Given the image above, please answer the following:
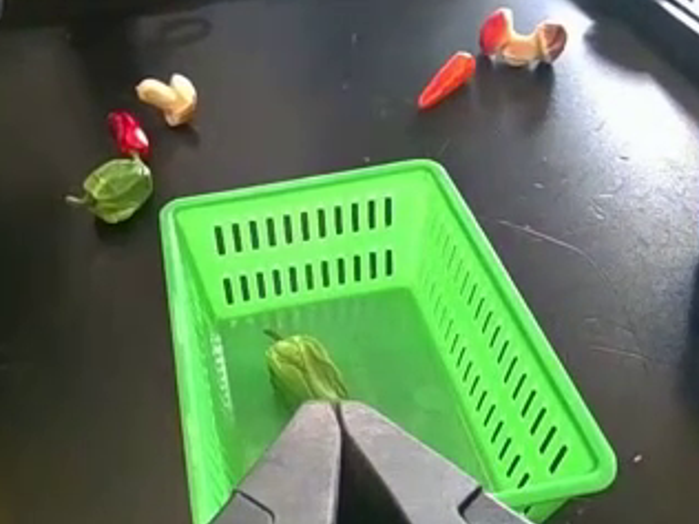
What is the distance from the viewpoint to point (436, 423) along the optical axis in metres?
0.272

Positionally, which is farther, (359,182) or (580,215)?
(580,215)

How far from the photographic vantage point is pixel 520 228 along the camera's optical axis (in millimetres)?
361

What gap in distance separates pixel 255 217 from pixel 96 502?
125 mm

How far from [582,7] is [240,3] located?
25.1 centimetres

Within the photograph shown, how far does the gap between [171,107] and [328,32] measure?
15.1cm

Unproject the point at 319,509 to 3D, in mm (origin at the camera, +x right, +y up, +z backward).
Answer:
(-3, -24, -69)

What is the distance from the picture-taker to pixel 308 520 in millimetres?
67

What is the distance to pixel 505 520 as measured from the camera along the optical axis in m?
0.069

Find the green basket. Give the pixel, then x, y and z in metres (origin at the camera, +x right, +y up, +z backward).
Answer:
(374,330), at (0.010, -0.029, -0.306)

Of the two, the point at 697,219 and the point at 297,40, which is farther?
the point at 297,40

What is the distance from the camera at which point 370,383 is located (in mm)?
286

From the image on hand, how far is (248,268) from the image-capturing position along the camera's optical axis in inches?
11.88

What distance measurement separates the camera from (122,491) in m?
0.250

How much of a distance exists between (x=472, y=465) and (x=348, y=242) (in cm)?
10.4

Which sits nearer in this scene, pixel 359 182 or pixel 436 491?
pixel 436 491

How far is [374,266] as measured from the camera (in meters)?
0.318

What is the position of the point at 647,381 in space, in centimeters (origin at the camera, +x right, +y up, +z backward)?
(11.6, -4.7, -29.2)
